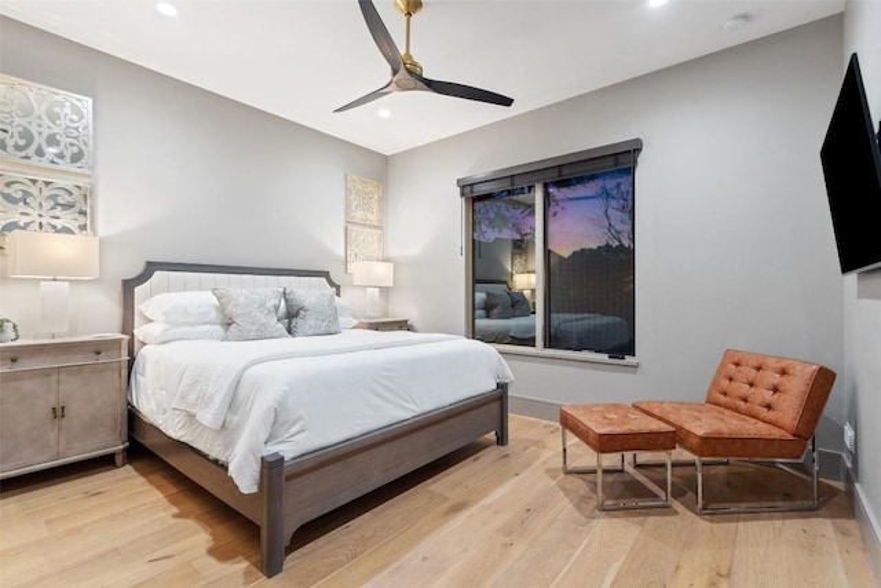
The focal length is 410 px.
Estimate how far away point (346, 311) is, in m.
3.889
